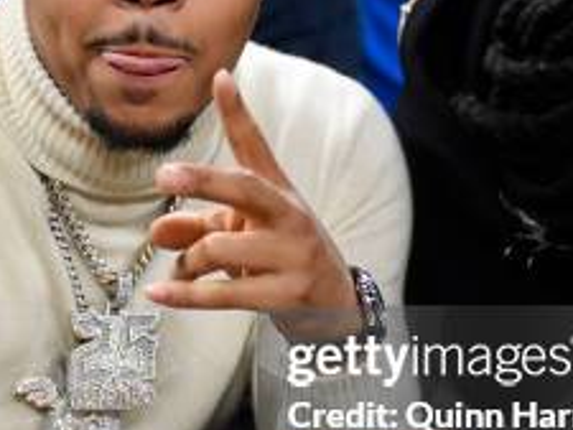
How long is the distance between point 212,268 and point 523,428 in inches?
34.4

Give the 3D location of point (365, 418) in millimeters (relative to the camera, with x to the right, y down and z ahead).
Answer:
(84, 218, 2581)

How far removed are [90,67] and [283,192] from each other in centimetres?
36

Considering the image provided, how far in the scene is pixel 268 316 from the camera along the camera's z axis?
2546mm

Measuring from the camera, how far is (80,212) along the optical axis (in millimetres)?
2633

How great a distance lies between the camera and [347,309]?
244cm

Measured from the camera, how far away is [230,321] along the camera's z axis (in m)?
2.69

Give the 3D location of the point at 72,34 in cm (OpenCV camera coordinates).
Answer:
(-23, -19, 254)

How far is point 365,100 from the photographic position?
285cm

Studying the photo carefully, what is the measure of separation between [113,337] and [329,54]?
1.12 metres

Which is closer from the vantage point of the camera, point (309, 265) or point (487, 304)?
point (309, 265)

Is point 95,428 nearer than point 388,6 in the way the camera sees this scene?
Yes

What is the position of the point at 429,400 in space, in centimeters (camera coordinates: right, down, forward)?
(17, 23, 297)

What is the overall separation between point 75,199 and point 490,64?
23.1 inches

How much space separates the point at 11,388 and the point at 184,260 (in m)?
0.44

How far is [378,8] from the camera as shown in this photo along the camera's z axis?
3.92m

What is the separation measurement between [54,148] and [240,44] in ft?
0.76

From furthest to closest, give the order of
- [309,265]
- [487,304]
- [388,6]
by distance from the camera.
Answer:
1. [388,6]
2. [487,304]
3. [309,265]

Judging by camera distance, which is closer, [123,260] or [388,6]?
[123,260]

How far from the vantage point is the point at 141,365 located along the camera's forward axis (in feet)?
8.52

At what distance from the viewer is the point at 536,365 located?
2.99 metres

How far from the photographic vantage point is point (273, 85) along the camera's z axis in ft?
9.25

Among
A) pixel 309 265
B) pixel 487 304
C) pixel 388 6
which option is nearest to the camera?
pixel 309 265
